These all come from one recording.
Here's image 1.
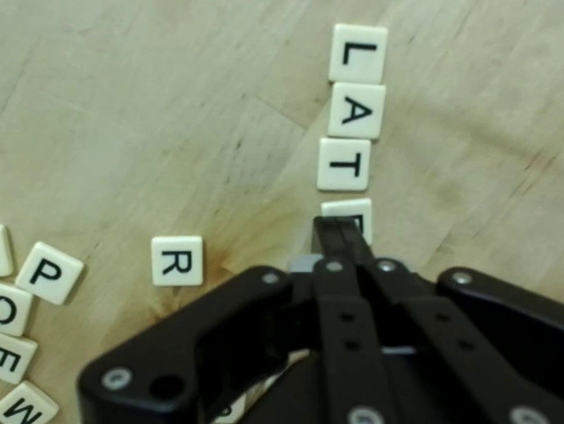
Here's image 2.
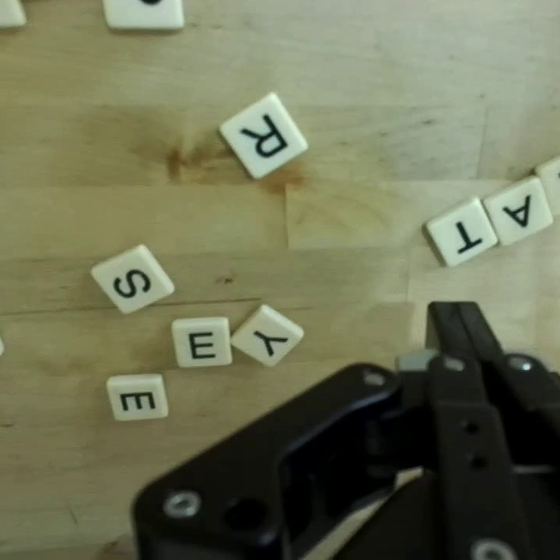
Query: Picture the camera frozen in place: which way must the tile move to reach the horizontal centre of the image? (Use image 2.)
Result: Left
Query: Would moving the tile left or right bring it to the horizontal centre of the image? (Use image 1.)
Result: Right
